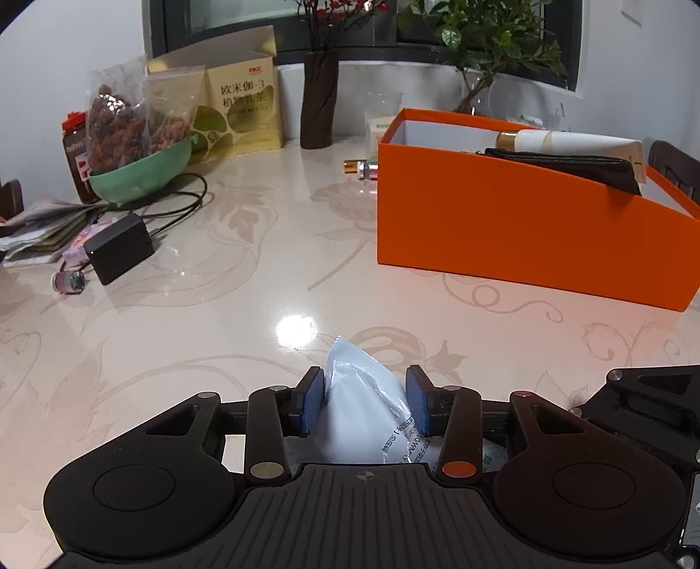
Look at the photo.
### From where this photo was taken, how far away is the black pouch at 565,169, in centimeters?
18.3 centimeters.

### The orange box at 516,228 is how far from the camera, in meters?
0.201 meters.

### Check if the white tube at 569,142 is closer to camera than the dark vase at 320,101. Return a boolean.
True

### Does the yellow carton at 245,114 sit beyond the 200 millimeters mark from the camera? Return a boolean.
True

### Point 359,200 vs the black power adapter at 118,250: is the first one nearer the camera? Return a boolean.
False

